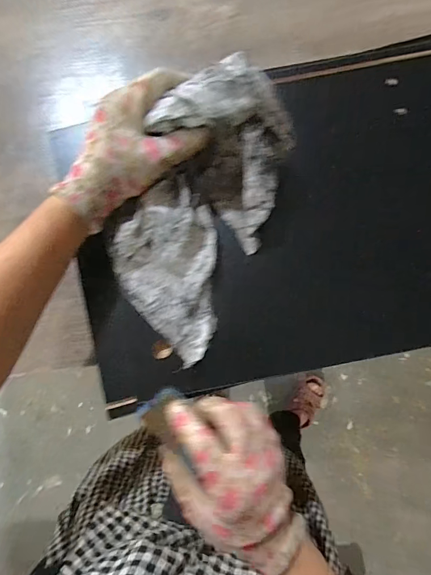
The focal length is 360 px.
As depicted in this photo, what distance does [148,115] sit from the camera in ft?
0.889

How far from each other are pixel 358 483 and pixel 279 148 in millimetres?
1259

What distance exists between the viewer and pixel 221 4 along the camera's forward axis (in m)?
0.462

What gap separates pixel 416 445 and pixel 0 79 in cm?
144.1

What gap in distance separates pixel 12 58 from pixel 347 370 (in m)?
1.167

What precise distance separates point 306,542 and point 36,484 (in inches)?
47.76

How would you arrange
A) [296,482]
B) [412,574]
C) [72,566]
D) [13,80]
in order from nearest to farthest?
[72,566], [13,80], [296,482], [412,574]

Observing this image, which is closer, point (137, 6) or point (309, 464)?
point (137, 6)

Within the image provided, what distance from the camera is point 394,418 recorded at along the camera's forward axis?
1.204m

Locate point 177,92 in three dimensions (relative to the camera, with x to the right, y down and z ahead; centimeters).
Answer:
(-2.8, -14.5, 26.9)

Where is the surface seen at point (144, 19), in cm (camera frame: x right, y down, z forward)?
(-9.2, -34.8, 46.9)

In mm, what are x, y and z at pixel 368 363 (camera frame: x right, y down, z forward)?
(511, 252, 1205)

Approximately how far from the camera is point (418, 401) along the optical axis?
47.90 inches

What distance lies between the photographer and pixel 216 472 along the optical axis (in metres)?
0.251

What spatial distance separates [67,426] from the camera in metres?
1.241

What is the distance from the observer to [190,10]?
462 mm

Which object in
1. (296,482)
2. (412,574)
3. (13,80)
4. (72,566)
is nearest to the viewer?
(72,566)

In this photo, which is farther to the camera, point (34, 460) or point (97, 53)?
point (34, 460)

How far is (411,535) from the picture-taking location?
118.3cm

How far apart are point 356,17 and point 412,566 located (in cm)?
150.0

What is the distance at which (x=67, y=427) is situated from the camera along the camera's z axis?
1.239 meters

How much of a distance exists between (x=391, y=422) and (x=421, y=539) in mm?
382

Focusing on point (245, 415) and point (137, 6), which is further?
point (137, 6)
